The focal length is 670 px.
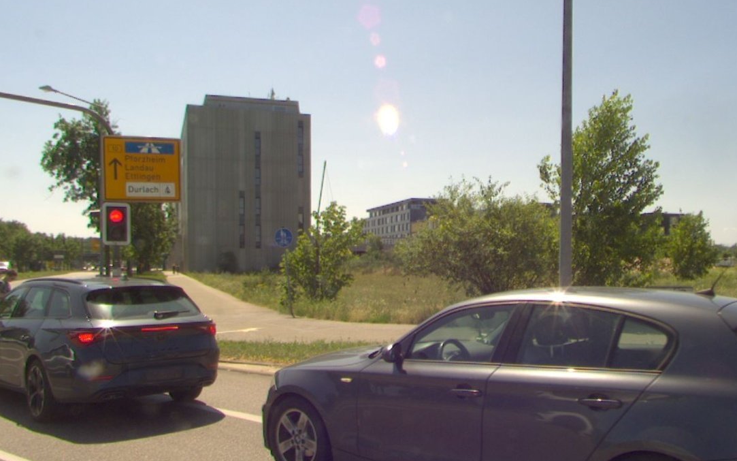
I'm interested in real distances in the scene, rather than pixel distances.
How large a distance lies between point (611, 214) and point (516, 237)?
2.60m

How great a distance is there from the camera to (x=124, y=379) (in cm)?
667

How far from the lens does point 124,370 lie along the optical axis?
6677 millimetres

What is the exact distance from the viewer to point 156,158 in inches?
662

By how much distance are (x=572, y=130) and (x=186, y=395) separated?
21.6 feet

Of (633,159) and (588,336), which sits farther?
(633,159)

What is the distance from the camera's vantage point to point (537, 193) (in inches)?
737

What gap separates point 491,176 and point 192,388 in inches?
526

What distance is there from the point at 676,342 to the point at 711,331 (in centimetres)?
17

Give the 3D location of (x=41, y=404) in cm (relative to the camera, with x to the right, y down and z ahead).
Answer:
(-335, 173, 712)

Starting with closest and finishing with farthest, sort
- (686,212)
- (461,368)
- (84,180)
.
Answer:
1. (461,368)
2. (84,180)
3. (686,212)

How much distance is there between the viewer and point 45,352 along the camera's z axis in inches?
274

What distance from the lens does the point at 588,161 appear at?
59.7ft

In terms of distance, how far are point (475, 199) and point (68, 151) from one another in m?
27.4

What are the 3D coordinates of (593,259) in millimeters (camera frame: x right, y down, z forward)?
(6026, 736, 17378)

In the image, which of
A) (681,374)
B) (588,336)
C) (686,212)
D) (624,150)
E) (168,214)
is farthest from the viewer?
(686,212)

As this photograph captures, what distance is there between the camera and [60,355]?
6782 millimetres

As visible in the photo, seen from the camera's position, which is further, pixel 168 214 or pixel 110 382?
pixel 168 214

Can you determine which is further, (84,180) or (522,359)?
(84,180)

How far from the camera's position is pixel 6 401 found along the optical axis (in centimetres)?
819

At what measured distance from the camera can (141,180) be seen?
54.8 feet

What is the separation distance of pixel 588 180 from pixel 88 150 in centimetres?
2959

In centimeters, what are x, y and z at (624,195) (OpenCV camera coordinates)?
(685, -92, 1742)
